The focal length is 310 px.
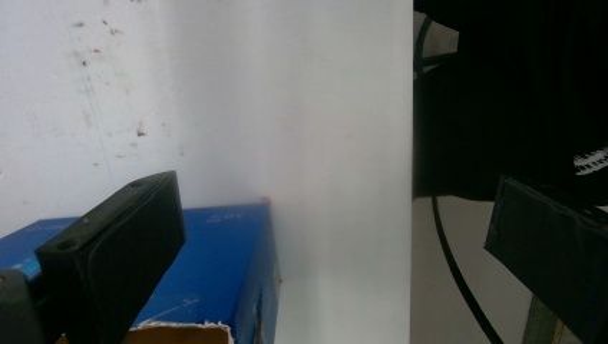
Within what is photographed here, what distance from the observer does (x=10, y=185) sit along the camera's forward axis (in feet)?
1.024

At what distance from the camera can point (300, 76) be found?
28.0 cm

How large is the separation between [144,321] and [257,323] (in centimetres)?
7.8

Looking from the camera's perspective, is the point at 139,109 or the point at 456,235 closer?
the point at 139,109

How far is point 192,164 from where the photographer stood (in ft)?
0.997

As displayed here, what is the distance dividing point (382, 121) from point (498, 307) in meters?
1.289

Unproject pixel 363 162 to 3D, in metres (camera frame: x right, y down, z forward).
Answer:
(0.057, -0.009, 0.303)

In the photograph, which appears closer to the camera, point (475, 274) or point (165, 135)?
point (165, 135)

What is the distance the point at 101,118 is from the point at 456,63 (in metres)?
0.442

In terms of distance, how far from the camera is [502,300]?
1204 mm

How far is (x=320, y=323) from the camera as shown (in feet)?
1.181

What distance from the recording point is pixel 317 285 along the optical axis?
1.132ft

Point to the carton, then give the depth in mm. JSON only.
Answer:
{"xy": [208, 273], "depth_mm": 205}

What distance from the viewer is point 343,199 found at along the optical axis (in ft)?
1.032

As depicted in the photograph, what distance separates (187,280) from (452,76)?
415mm

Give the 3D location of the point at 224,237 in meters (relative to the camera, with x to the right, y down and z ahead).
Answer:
(-0.065, 0.052, 0.252)

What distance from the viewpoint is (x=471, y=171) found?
422mm

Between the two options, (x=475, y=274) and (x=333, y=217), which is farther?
(x=475, y=274)
